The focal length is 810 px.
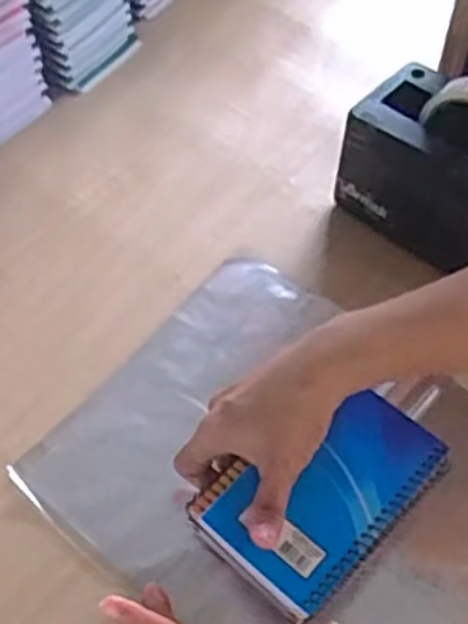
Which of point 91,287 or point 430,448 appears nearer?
point 430,448

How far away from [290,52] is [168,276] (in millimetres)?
294

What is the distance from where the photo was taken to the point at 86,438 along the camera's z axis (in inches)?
22.77

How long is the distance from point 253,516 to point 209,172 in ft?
1.249

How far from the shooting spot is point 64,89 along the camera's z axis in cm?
79.6

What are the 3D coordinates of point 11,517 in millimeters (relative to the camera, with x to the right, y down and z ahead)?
(-155, 143, 535)

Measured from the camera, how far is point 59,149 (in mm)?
757

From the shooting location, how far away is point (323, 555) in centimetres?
46.2

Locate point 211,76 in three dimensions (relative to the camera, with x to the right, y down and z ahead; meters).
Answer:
(-0.025, -0.223, 0.827)

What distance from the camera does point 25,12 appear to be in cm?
71.6

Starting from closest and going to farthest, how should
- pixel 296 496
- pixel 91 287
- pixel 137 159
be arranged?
pixel 296 496, pixel 91 287, pixel 137 159

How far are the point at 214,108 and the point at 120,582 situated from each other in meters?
0.469

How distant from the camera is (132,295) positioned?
65.8 cm

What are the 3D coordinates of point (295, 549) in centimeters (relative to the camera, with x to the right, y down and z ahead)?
(3.6, 13.9, 46.3)

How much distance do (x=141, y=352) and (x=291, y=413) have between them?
0.189 m

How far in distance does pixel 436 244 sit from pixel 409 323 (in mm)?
240

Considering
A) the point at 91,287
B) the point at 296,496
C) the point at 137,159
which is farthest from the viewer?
the point at 137,159

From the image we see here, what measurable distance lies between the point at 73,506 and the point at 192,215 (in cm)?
28.3

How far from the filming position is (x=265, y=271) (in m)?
0.670

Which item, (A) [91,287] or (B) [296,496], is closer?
(B) [296,496]

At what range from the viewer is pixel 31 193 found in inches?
28.46

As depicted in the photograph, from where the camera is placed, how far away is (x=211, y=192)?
73.2cm
